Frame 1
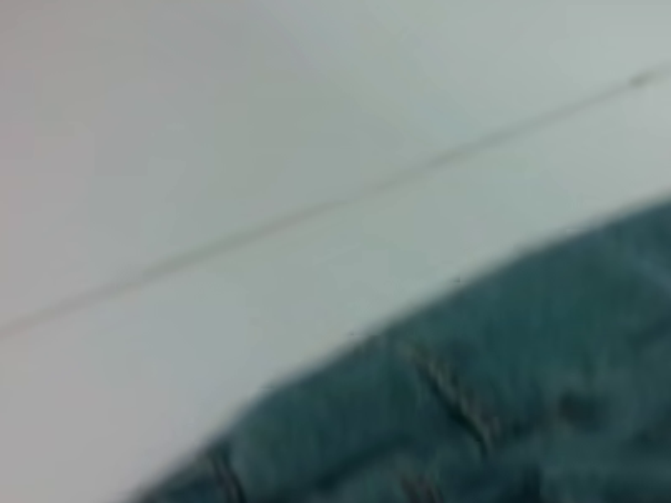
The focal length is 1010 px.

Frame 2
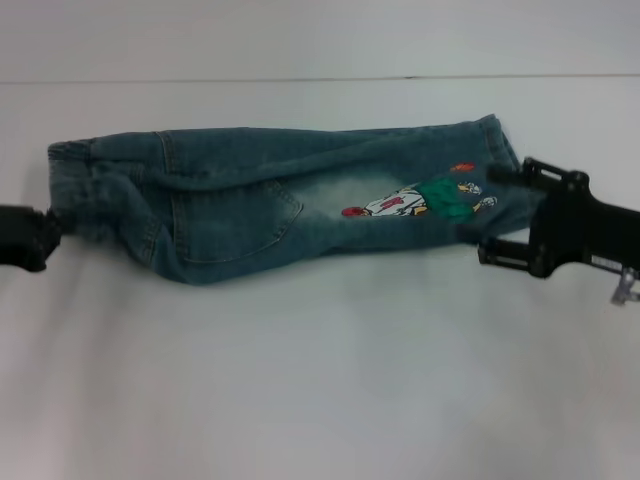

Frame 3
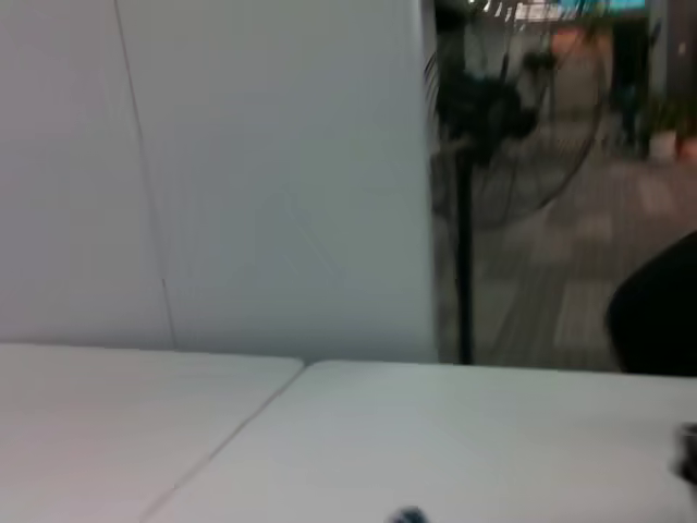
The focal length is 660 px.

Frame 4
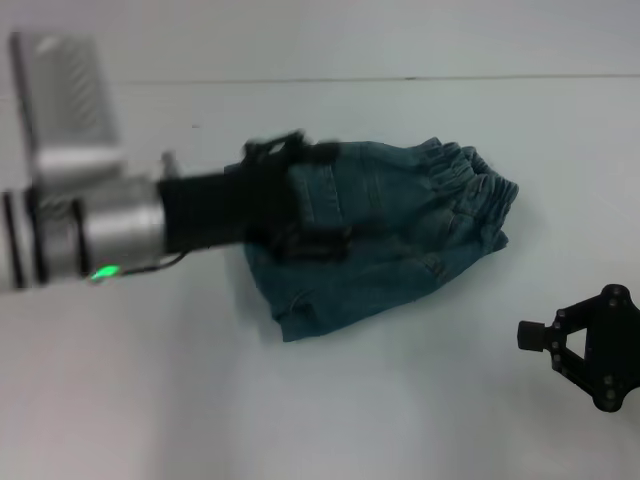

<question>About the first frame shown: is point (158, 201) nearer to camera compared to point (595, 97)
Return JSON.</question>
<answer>{"result": true}</answer>
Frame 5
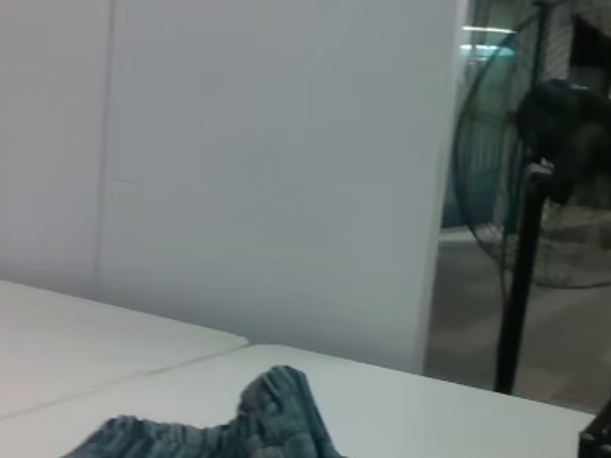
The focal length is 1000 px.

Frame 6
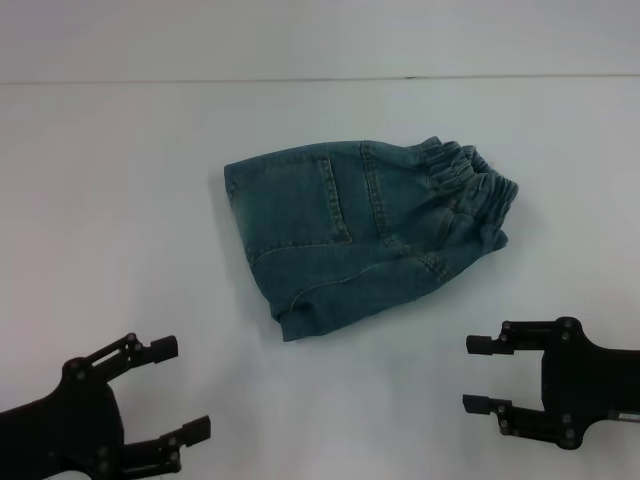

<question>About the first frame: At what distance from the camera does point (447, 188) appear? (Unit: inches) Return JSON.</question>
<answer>{"result_in": 18.7}</answer>
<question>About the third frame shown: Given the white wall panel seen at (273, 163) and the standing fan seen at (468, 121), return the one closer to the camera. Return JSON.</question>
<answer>{"result": "white wall panel"}</answer>
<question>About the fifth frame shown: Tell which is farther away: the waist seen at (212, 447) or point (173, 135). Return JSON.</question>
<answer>{"result": "point (173, 135)"}</answer>
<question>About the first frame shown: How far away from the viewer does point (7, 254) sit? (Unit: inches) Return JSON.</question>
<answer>{"result_in": 17.2}</answer>
